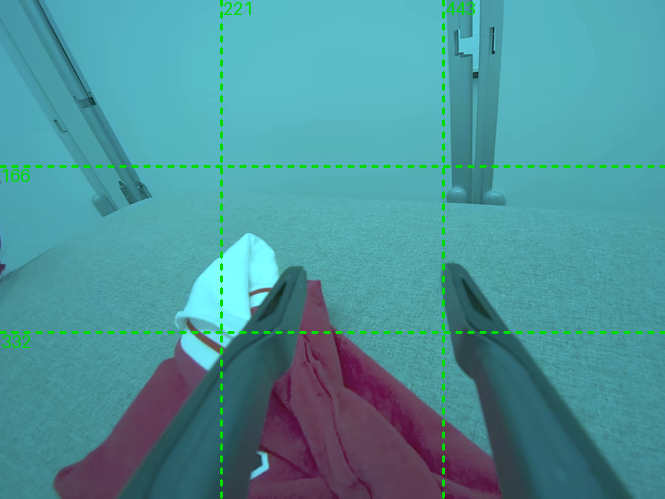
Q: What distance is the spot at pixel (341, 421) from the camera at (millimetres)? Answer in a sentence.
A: The spot at pixel (341, 421) has a depth from the camera of 140 millimetres.
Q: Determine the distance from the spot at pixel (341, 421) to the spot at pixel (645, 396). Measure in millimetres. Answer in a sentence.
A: In the real scene, the spot at pixel (341, 421) and the spot at pixel (645, 396) are separated by 155 millimetres, point to point.
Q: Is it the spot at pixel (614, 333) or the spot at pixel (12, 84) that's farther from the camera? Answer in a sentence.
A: Of the spot at pixel (614, 333) and the spot at pixel (12, 84), the camera is farther from the spot at pixel (12, 84).
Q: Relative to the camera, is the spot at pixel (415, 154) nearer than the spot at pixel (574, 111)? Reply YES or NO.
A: NO.
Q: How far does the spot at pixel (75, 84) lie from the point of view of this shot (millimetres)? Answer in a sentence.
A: Seen from the camera, the spot at pixel (75, 84) lies at a depth of 974 millimetres.
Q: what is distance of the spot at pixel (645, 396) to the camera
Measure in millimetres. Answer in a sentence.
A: The estimated depth of the spot at pixel (645, 396) from the camera is 156 millimetres.
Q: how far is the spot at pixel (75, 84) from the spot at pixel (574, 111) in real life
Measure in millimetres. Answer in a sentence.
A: The spot at pixel (574, 111) and the spot at pixel (75, 84) sit about 1206 millimetres from each other.
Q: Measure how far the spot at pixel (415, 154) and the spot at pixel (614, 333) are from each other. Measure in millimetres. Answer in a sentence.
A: The distance of the spot at pixel (415, 154) from the spot at pixel (614, 333) is about 519 millimetres.
